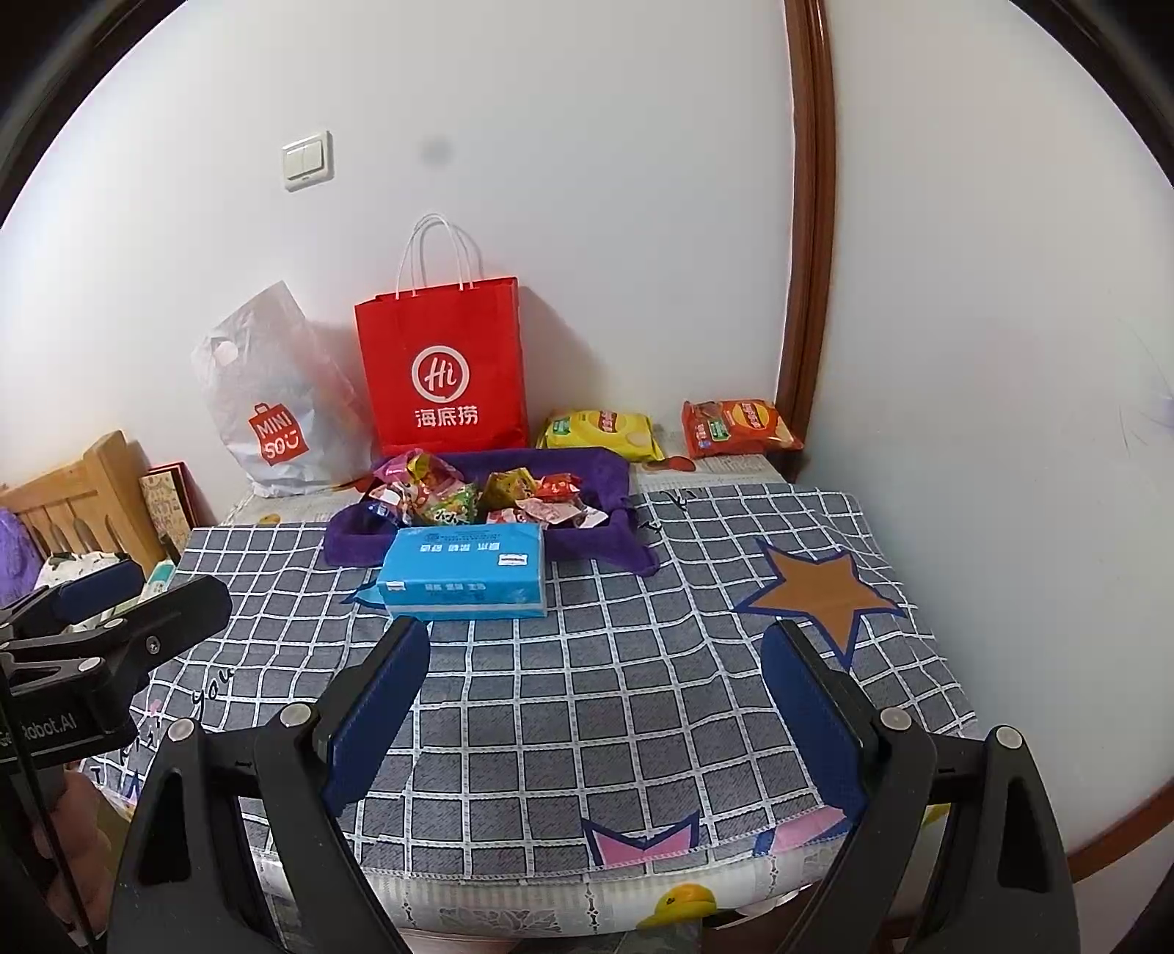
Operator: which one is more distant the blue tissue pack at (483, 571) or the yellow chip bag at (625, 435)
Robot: the yellow chip bag
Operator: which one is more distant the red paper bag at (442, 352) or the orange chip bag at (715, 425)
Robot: the orange chip bag
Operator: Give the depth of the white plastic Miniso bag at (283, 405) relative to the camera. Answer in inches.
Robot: ~20.8 inches
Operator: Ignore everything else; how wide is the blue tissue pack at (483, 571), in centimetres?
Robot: ~9.1 centimetres
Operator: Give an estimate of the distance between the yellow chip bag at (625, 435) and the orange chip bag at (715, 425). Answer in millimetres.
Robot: ~154 millimetres
